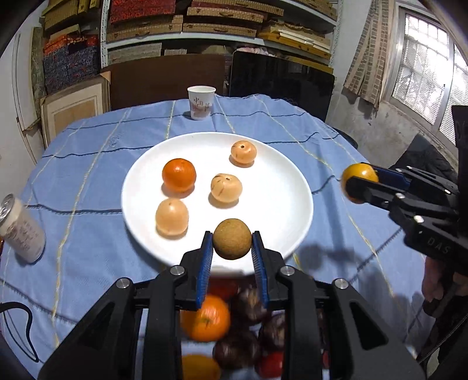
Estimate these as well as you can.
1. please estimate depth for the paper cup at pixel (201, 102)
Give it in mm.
Approx. 405mm.
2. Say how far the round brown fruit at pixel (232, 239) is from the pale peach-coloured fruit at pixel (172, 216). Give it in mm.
Approx. 94mm.
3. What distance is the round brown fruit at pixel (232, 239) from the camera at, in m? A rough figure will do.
Approx. 0.11m.
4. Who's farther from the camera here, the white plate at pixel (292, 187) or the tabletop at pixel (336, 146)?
The tabletop.
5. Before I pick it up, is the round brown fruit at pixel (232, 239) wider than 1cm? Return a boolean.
True
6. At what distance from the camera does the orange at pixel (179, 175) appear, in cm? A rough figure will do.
Approx. 22cm.
